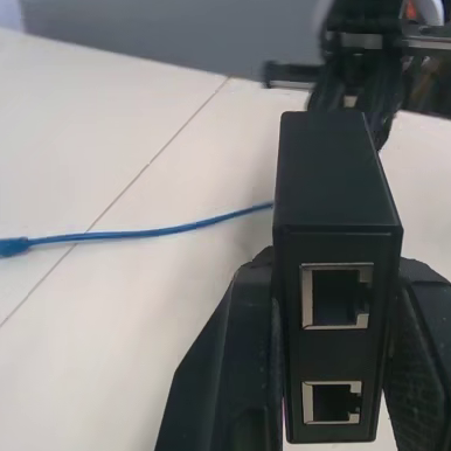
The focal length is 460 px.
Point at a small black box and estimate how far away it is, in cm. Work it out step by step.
Position in the image: (338, 227)
Endpoints: (273, 276), (396, 276)
Size in pixels = 396 - 273 = 123 px
Actual size ≈ 2.0 cm
Distance = focal length × actual size / size in pixels = 460 × 2.0 / 123 = 7.5 cm
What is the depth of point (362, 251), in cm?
7.2
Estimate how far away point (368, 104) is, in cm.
20.1
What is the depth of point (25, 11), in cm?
75.7
